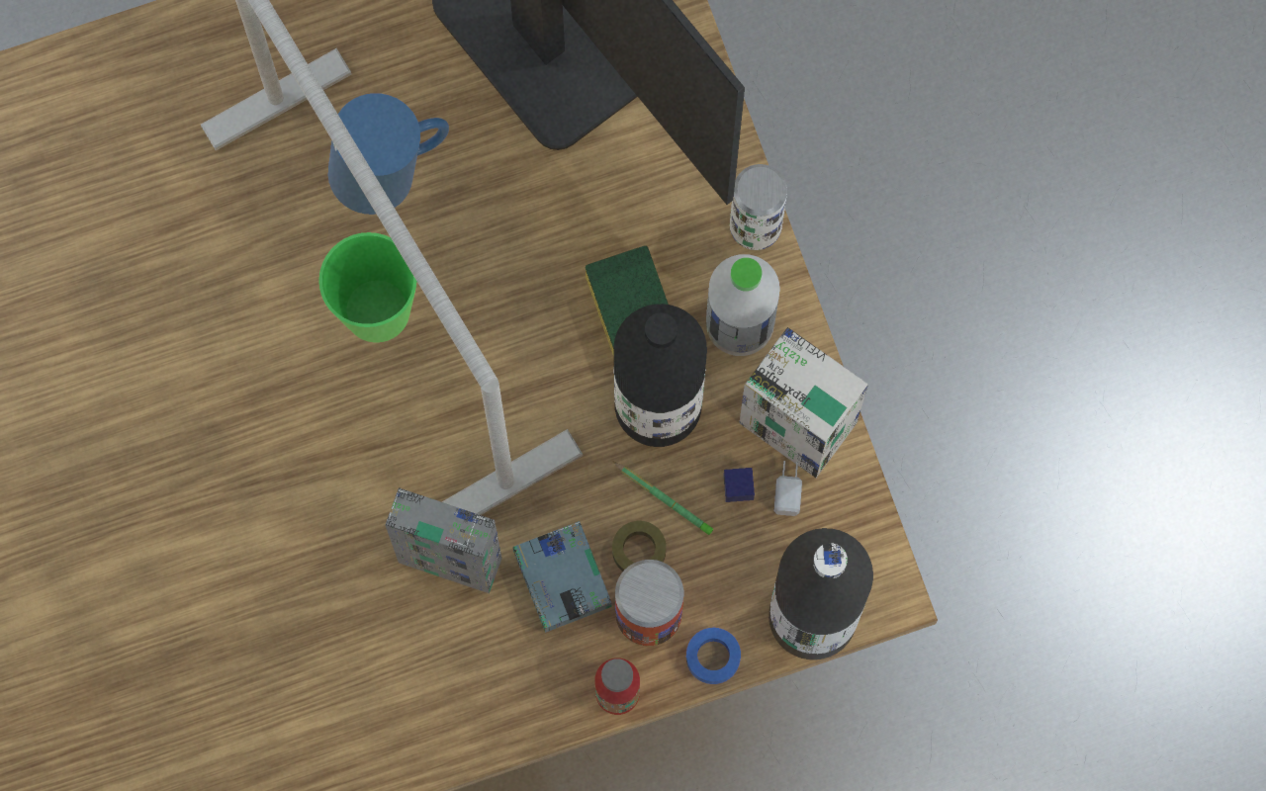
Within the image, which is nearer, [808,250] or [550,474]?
[550,474]

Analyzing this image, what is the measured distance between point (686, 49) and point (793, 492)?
54.0 cm

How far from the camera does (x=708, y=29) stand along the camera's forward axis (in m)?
3.609

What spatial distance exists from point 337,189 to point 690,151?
34.7 centimetres

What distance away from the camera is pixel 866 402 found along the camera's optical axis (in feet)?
14.159

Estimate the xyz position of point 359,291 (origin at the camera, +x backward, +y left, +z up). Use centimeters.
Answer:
(-329.1, 25.7, 9.8)

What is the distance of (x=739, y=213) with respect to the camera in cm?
345.1

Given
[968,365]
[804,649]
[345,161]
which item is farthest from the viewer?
[968,365]

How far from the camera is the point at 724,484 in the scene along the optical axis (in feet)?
11.466

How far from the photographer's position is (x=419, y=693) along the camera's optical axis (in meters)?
3.453

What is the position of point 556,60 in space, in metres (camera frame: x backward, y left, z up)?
(-3.590, 0.079, 0.343)

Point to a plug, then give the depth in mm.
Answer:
[787, 494], 3470 mm

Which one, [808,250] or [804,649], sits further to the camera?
[808,250]

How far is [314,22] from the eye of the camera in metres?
3.610

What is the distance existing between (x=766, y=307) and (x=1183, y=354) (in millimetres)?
1088

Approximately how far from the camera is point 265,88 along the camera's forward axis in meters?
3.530

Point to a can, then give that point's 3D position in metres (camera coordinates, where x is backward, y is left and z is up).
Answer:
(758, 207), at (-3.426, -0.122, 0.184)

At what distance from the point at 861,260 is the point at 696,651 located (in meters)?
1.029

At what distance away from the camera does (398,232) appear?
10.162 feet
